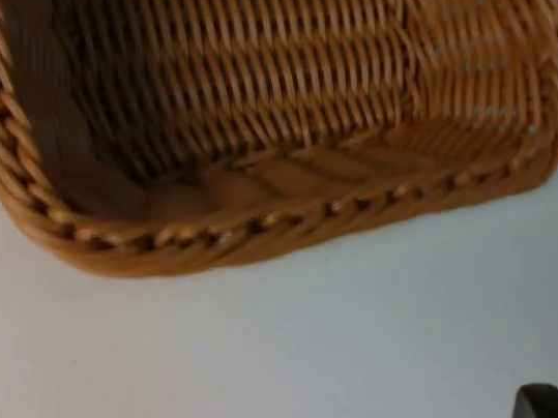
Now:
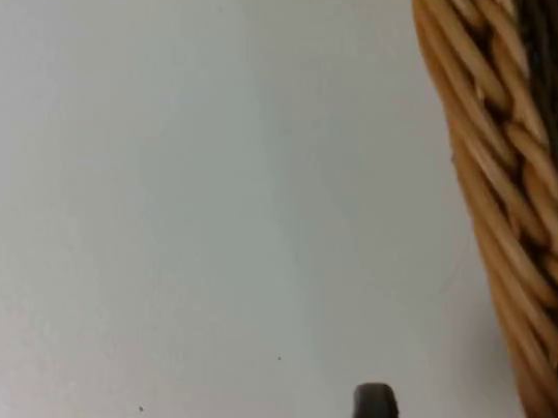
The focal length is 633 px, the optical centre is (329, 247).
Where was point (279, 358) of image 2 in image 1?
out of view
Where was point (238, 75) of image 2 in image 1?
out of view
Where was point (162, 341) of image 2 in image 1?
out of view
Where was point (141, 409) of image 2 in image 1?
out of view
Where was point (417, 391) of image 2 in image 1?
out of view
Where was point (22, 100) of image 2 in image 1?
out of view
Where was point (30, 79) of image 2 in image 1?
out of view
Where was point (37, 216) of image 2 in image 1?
out of view
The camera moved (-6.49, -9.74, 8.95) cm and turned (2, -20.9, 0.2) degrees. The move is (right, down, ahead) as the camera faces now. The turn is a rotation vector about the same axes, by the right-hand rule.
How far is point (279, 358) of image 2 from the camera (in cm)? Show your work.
Match in image 1: out of view, so can't triangulate
Depth by eye ≈ 16.4 cm
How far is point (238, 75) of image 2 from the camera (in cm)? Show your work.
Match in image 1: out of view, so can't triangulate
Depth by eye ≈ 17.2 cm
